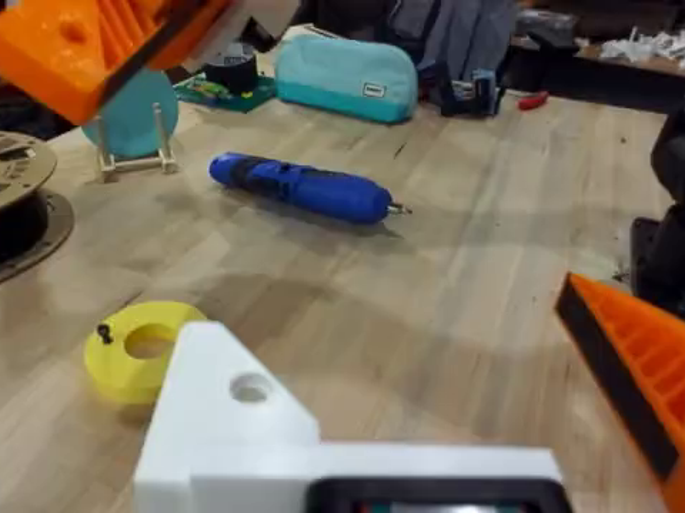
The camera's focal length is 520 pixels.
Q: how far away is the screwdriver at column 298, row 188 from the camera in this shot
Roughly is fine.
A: 21 in
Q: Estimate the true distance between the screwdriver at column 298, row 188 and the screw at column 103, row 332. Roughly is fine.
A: 10 in
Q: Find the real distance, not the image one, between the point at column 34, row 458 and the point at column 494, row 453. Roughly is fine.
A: 12 in
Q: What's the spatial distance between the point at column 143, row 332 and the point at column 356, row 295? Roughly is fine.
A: 7 in
